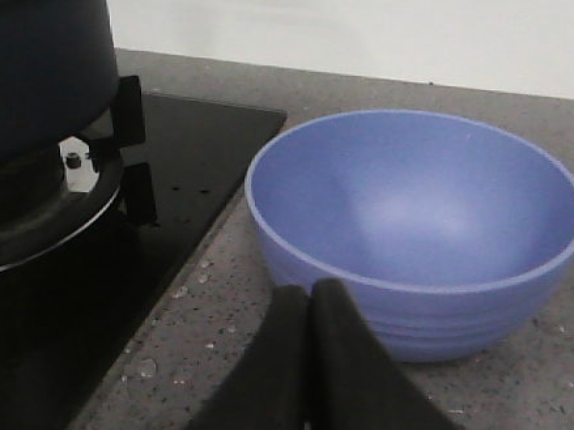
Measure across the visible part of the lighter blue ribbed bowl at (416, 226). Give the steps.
Physical size ≈ 14.5 cm
Opposite edges: (279, 135), (544, 301)
Apparent size = √((544 - 279)² + (301 - 135)²) = 313 px
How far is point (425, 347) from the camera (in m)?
0.243
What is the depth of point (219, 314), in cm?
31.5
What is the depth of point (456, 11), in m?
0.557
